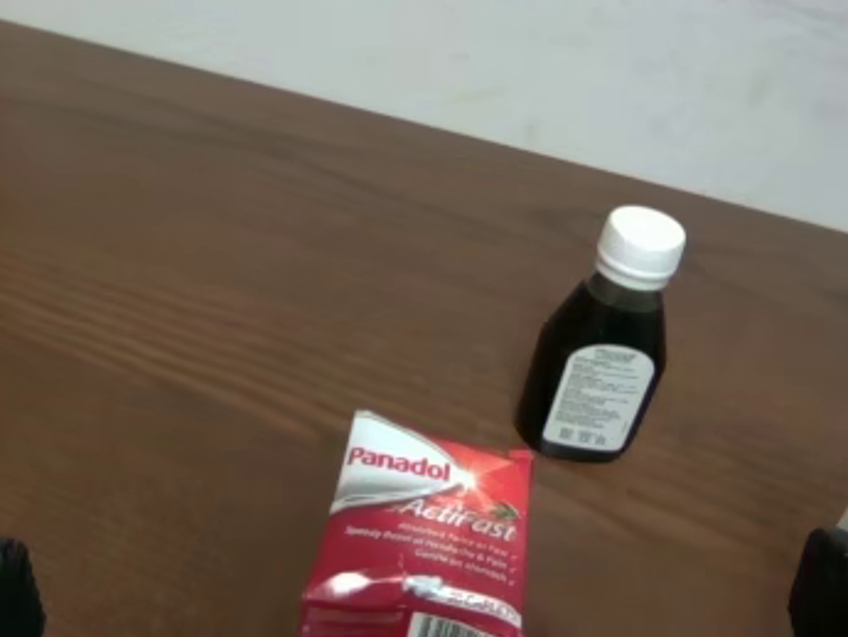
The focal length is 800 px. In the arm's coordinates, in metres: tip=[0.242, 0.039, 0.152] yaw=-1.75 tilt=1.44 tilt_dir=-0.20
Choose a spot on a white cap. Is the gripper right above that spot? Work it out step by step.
White cap: at (640, 244)
Going straight down, the gripper lands: below the picture
Gap right in the picture ≈ 0.098 m
Gap up in the picture ≈ 0.193 m
Picture right, in the arm's axes = (cos(yaw), sin(yaw)) = (cos(-1.75), sin(-1.75)) = (-0.178, -0.984)
Picture up, in the arm's axes = (-sin(yaw), cos(yaw)) = (0.984, -0.178)
Move = gap right × picture right + gap up × picture up = 0.098 × (-0.178, -0.984) + 0.193 × (0.984, -0.178) = (0.172, -0.131) m
New position = tip + move = (0.242, 0.039) + (0.172, -0.131) = (0.414, -0.092) m
Length of the move = √(0.172² + (-0.131)²) = 0.216 m
Lined up (within 0.02 m)? 0.216 ≥ 0.02, so no
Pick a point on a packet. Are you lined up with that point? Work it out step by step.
Packet: at (421, 564)
Going straight down, the gripper lands: below the picture
Gap right in the picture ≈ 0.029 m
Gap up in the picture ≈ 0.101 m
Picture right, in the arm's axes = (cos(yaw), sin(yaw)) = (cos(-1.75), sin(-1.75)) = (-0.178, -0.984)
Picture up, in the arm's axes = (-sin(yaw), cos(yaw)) = (0.984, -0.178)
Move = gap right × picture right + gap up × picture up = 0.029 × (-0.178, -0.984) + 0.101 × (0.984, -0.178) = (0.094, -0.047) m
New position = tip + move = (0.242, 0.039) + (0.094, -0.047) = (0.336, -0.008) m
Length of the move = √(0.094² + (-0.047)²) = 0.105 m
Lined up (within 0.02 m)? 0.105 ≥ 0.02, so no
